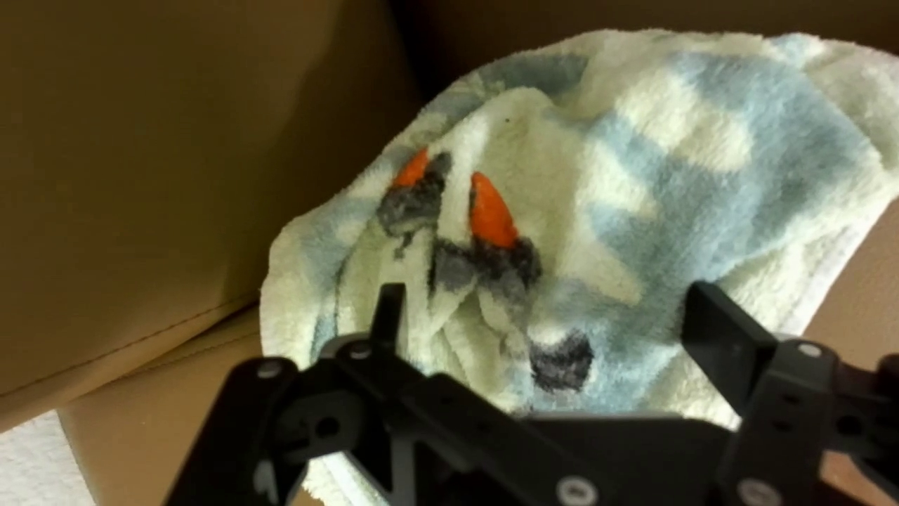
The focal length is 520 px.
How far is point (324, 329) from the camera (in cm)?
18.3
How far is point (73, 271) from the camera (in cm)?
16.9
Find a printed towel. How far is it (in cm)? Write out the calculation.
Pixel: (598, 211)
Edges: (330, 199), (864, 237)
Apparent size = sqrt((864 - 330)^2 + (237 - 199)^2) = 535 px
True size: about 16.7 cm
Distance from the camera = focal length * true size / apparent size = 520 * 16.7 / 535 = 16.2 cm
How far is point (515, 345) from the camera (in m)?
0.161
